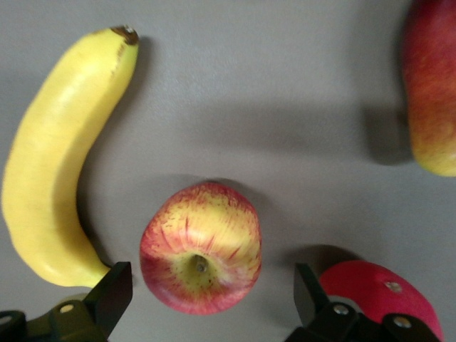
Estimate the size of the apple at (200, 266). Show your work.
Actual size ≈ 7.4 cm
Edges: (200, 184), (200, 314)
Size in pixels = 314 - 184 = 130 px
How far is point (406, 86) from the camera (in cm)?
15.4
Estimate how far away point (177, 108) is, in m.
0.19
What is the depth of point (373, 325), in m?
0.10
